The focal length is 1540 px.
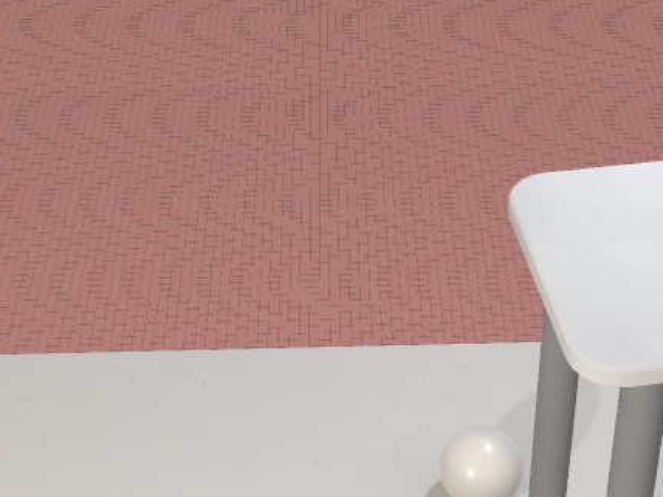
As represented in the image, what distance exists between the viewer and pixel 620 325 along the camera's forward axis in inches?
19.00

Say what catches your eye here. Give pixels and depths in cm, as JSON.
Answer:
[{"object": "ball", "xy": [482, 468], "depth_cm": 70.9}]

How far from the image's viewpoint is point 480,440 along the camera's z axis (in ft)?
2.346

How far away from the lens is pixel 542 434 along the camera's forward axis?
0.610 m

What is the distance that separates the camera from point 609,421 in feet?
2.557

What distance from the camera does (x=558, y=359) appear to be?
0.584 metres

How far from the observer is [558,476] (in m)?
0.622

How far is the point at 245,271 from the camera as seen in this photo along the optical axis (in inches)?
73.42

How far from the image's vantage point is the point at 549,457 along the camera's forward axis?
2.020 ft
